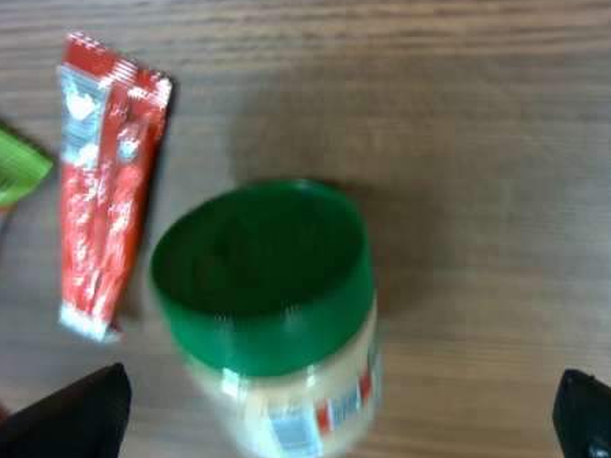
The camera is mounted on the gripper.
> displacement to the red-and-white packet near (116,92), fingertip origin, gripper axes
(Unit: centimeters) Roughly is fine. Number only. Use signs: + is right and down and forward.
(-7, -5, 8)
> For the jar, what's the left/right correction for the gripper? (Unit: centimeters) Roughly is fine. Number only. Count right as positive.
-2
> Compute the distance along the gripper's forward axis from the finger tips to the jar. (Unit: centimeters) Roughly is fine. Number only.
3
